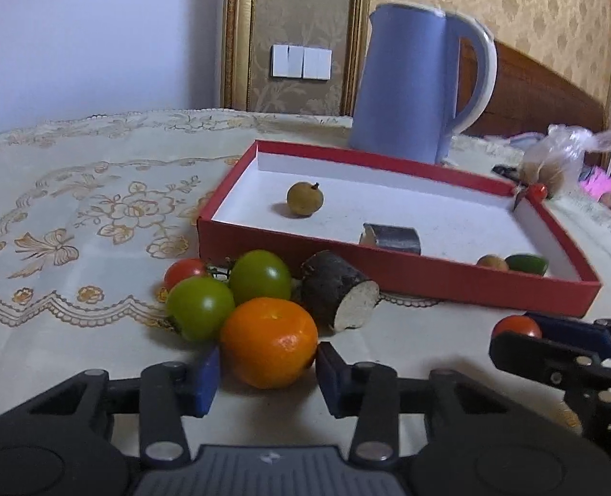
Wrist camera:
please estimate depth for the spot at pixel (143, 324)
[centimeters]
about 18.2 cm

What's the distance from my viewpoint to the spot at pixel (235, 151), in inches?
about 17.4 in

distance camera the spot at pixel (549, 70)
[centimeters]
about 127.6 cm

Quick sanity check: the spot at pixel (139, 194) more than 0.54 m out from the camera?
no

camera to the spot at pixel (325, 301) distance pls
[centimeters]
about 18.5 cm

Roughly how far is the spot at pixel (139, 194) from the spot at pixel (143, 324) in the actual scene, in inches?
about 7.0 in

